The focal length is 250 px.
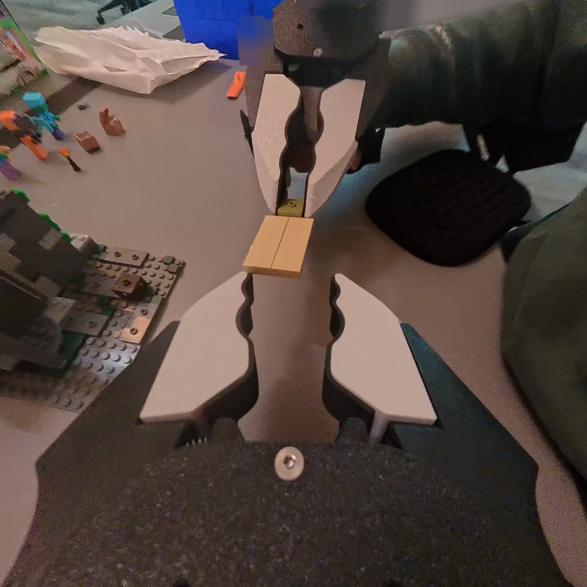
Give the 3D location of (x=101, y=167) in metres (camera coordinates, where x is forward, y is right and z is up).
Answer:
(0.288, -0.224, 0.148)

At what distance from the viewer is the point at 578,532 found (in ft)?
0.459

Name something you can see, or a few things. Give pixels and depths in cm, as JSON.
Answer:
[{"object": "olive brick", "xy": [290, 205], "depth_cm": 16.2}, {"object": "white paper bag", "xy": [120, 60], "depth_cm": 37.4}, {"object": "tan tiles", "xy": [278, 246], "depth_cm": 14.3}]

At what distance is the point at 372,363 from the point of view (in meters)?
0.076

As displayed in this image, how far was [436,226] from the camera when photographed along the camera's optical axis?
0.238 meters

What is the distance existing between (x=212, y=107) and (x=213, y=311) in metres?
0.409

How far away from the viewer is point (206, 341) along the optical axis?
8.2cm

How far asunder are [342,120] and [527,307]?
0.174 m

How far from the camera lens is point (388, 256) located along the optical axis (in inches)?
9.44

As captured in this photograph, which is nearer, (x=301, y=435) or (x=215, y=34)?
(x=301, y=435)

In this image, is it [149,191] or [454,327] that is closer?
[454,327]

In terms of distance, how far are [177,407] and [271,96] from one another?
0.188 meters

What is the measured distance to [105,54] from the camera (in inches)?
14.85

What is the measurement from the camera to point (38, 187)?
0.265m

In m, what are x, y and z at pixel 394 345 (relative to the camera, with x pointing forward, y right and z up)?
(0.082, 0.034, -0.018)

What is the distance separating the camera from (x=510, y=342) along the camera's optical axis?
172 millimetres

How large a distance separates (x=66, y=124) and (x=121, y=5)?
150.73 inches

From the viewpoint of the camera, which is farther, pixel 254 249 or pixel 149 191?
pixel 149 191
